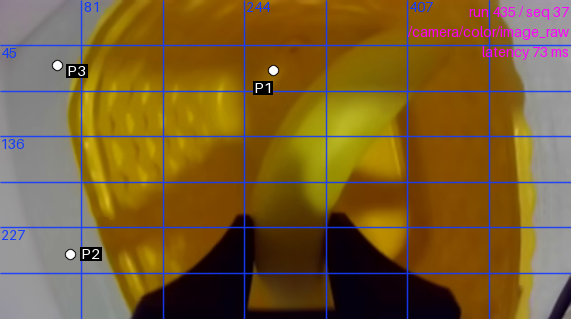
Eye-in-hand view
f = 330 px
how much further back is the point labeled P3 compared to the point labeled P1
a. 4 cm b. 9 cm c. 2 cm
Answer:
b
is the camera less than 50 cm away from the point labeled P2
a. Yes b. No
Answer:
a
